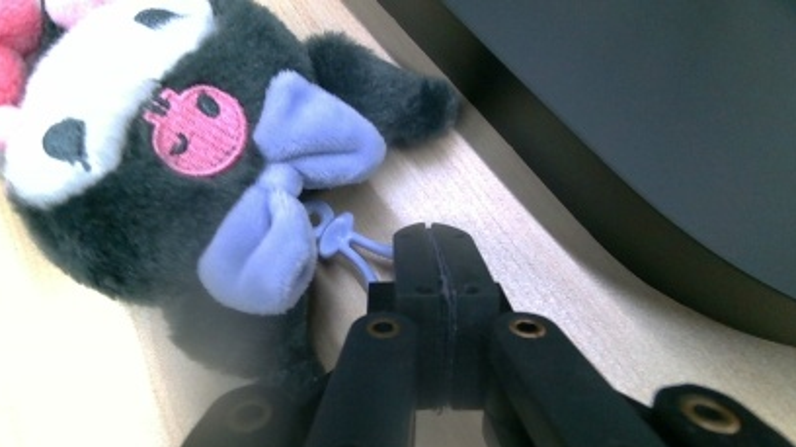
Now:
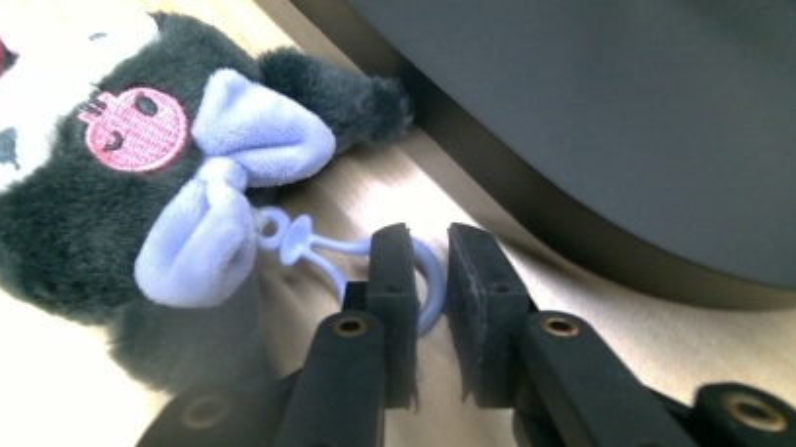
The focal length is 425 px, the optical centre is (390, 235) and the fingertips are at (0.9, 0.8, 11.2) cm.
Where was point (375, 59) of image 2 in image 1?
[442, 43]
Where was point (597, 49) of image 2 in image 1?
[689, 49]
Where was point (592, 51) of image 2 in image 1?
[682, 51]
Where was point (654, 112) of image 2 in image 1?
[748, 120]
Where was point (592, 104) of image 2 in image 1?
[678, 107]
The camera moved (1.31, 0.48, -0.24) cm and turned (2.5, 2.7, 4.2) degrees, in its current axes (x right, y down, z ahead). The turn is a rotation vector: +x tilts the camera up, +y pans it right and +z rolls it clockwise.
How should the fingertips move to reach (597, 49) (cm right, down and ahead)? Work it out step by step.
Same point in image 1: (689, 49)
Lens distortion: small
Corrected for the turn = (689, 49) rotated by (-2.5, -2.7, -4.2) degrees = (642, 56)
Shift in x = 642 - 597 = 45 px
Pixels from centre = 642 - 390 = 252 px
Depth = (focal length * move right - pixels from centre * move ahead) / shift = (425 * 1.31 - 252 * (-0.24)) / 45 = (556.75 - (-60.48)) / 45 = 617.23 / 45 = 13.7 cm
Right of the camera = (x - centre x) * depth / focal length = (597 - 390) * 13.7 / 425 = 6.7 cm
Down from the camera = (y - centre y) * depth / focal length = (49 - 235) * 13.7 / 425 = -6.0 cm
From the fingertips = (right, down, depth) - fingertips = (6.7, -6.0, 13.7) - (0.9, 0.8, 11.2) = (5.8, -6.8, 2.5) cm
Would the fingertips close on that exact spot? no
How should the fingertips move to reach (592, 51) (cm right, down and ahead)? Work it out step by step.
Same point in image 1: (682, 51)
Lens distortion: small
Corrected for the turn = (682, 51) rotated by (-2.5, -2.7, -4.2) degrees = (636, 59)
Shift in x = 636 - 592 = 44 px
Pixels from centre = 636 - 390 = 246 px
Depth = (focal length * move right - pixels from centre * move ahead) / shift = (425 * 1.31 - 246 * (-0.24)) / 44 = (556.75 - (-59.04)) / 44 = 615.79 / 44 = 14.0 cm
Right of the camera = (x - centre x) * depth / focal length = (592 - 390) * 14.0 / 425 = 6.7 cm
Down from the camera = (y - centre y) * depth / focal length = (51 - 235) * 14.0 / 425 = -6.1 cm
From the fingertips = (right, down, depth) - fingertips = (6.7, -6.1, 14.0) - (0.9, 0.8, 11.2) = (5.8, -6.9, 2.8) cm
Would the fingertips close on that exact spot? no
